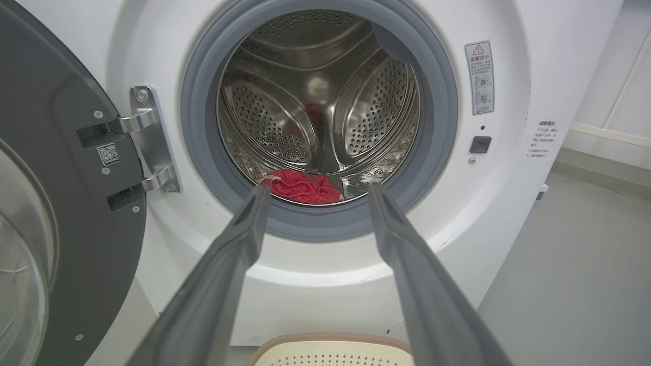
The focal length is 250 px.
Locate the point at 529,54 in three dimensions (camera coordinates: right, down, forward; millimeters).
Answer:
(214, -125, 251)

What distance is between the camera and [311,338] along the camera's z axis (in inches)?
16.56

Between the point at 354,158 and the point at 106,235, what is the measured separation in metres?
0.666

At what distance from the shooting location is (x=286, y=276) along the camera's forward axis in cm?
41.8

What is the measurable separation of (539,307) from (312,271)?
647 mm

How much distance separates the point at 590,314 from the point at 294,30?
1065 millimetres

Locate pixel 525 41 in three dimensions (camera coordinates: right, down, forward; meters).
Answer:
(0.207, -0.136, 0.246)

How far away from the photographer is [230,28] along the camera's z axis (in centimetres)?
25.4

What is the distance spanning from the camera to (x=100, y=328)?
28.0 cm

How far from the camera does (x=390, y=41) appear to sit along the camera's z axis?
0.302m

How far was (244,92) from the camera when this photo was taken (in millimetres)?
689

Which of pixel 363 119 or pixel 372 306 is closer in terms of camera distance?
pixel 372 306

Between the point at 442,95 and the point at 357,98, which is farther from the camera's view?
the point at 357,98

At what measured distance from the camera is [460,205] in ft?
1.180

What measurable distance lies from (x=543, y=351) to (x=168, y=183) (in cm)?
83.3

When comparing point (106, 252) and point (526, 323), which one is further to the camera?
point (526, 323)

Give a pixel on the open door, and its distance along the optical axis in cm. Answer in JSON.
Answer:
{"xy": [61, 203], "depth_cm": 22.3}

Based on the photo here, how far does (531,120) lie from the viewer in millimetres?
283
